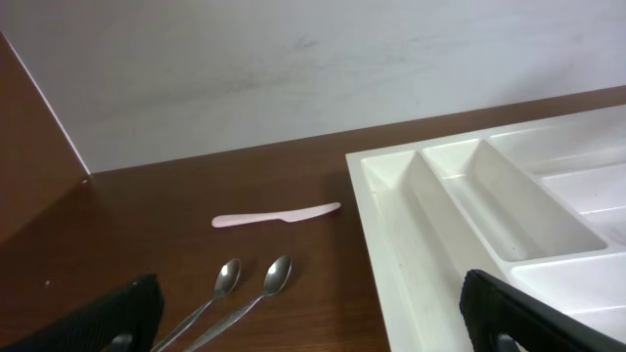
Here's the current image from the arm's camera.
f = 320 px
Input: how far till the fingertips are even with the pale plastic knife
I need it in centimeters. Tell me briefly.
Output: Around 27.6 cm forward.
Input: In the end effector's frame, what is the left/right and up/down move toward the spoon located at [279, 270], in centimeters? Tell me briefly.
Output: Shift 3.4 cm to the left and 15.0 cm down.
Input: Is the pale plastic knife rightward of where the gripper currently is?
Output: No.
